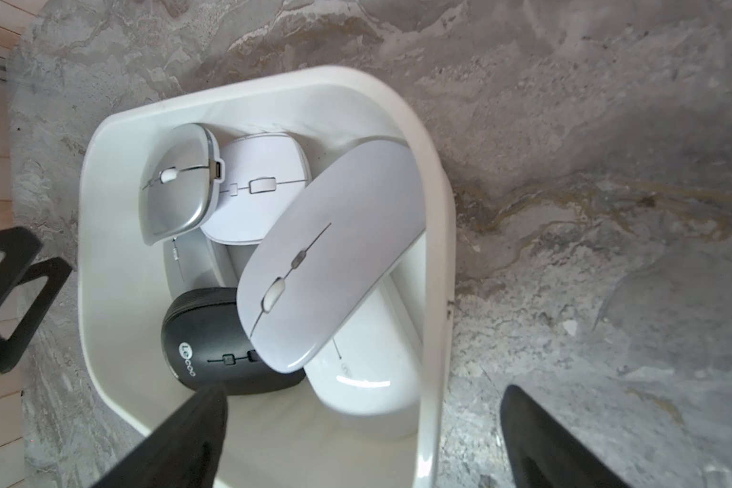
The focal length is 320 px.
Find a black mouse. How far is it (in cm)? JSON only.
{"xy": [208, 349], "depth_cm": 17.5}
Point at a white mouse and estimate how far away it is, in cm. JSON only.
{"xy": [268, 175], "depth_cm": 17.3}
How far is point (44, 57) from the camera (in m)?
0.442
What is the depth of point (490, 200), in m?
0.148
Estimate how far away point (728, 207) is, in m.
0.109
